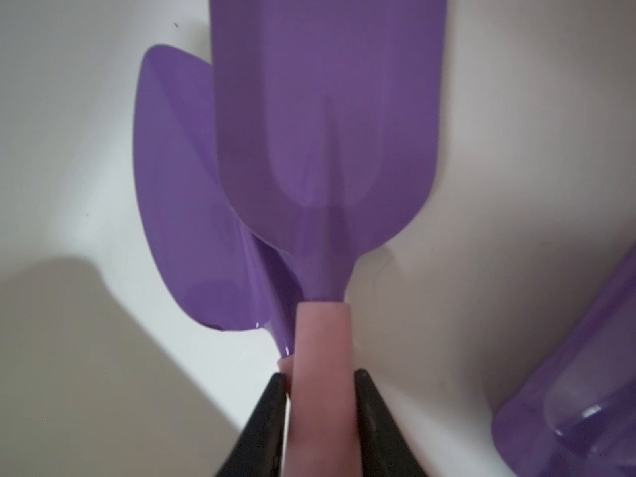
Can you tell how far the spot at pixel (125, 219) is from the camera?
0.133 meters
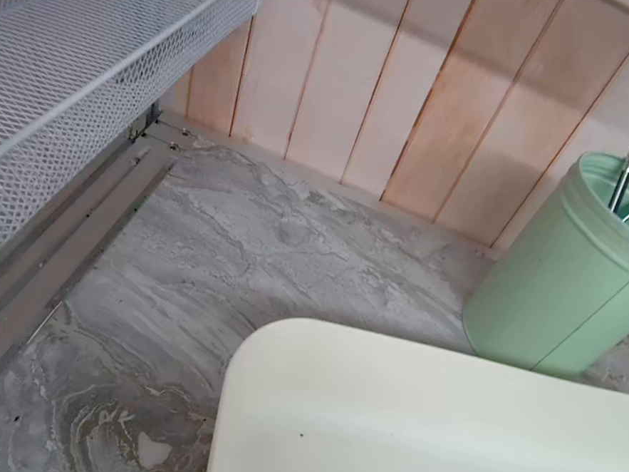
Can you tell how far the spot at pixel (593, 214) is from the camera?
0.313 meters
